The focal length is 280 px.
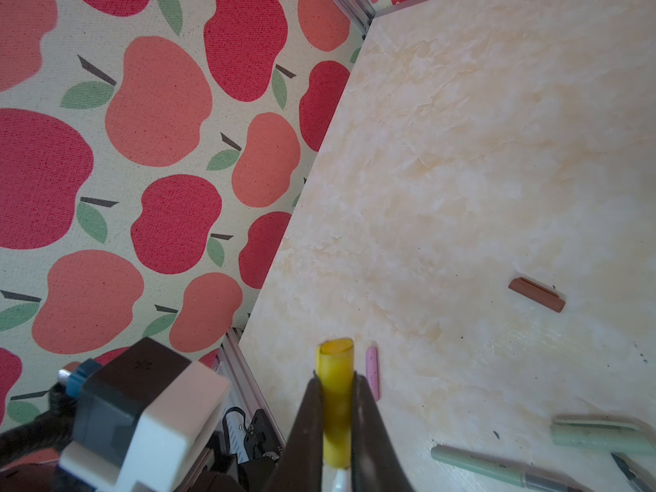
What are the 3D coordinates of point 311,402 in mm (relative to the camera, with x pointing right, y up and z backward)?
(-5, -42, -81)

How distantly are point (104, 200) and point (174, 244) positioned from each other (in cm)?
12.5

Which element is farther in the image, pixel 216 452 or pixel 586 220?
pixel 586 220

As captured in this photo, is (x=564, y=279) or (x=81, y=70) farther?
(x=81, y=70)

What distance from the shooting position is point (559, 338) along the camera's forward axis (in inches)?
9.24

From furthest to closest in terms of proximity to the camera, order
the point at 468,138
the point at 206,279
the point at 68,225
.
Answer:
the point at 206,279 → the point at 68,225 → the point at 468,138

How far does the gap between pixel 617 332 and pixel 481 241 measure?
0.410 feet

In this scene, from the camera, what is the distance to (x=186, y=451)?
0.342ft

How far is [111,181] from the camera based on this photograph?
0.45 metres

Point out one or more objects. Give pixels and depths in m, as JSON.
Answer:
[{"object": "yellow cap", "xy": [336, 374], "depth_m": 0.086}]

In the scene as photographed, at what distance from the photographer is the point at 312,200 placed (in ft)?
1.80

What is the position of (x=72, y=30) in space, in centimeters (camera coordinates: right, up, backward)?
(-34.4, 27.3, -37.1)

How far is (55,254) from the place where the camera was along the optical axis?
445mm

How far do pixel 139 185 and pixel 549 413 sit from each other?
604mm

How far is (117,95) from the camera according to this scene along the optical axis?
41.8cm

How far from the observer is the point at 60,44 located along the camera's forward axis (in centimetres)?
36.9

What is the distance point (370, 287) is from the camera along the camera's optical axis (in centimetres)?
39.5

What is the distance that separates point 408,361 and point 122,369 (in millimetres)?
292
